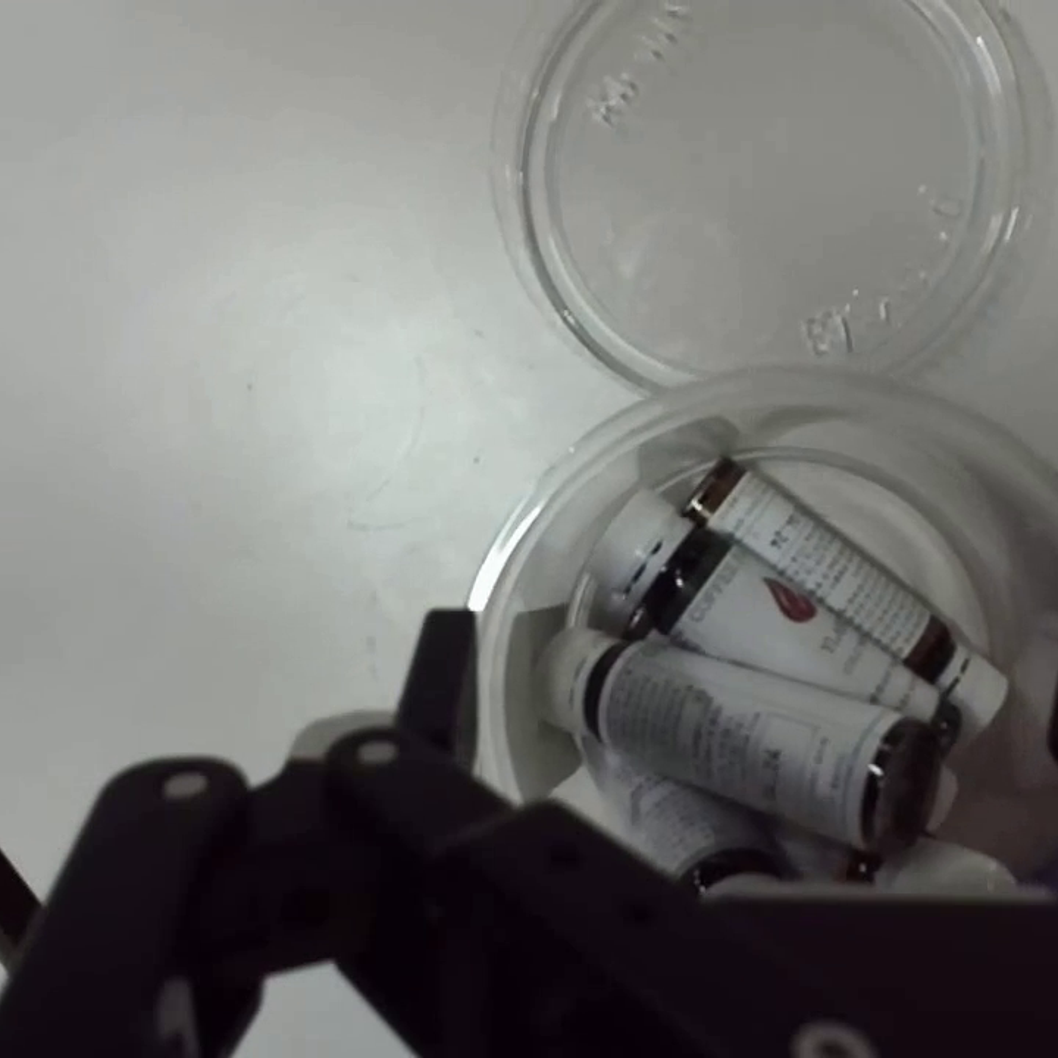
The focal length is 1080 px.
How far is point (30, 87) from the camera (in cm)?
28.5
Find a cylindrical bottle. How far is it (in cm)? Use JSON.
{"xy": [829, 761], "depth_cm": 18.3}
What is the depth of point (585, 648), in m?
0.219
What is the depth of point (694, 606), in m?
0.214
